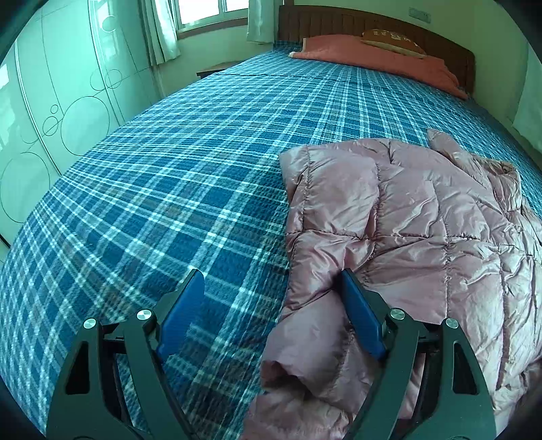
Q1. Say which is more distant from the camera: the point at (x=372, y=153) or the point at (x=131, y=267). Return JSON.
A1. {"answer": "point at (x=372, y=153)"}

Q2. Say which is more distant from the camera: the point at (x=355, y=63) or the point at (x=381, y=226). Return JSON.
A2. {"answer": "point at (x=355, y=63)"}

Q3. Say which is more distant from the camera: the point at (x=115, y=293) or the point at (x=379, y=336). Return JSON.
A3. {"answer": "point at (x=115, y=293)"}

Q4. Tell me the distance from the camera to the point at (x=323, y=170). Report lengths in centimeters. Return JSON.
A4. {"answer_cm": 14.5}

Q5. What's the 3D distance the point at (x=372, y=153) to the point at (x=323, y=170), in centimeters? Return JSON.
A5. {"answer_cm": 7.5}

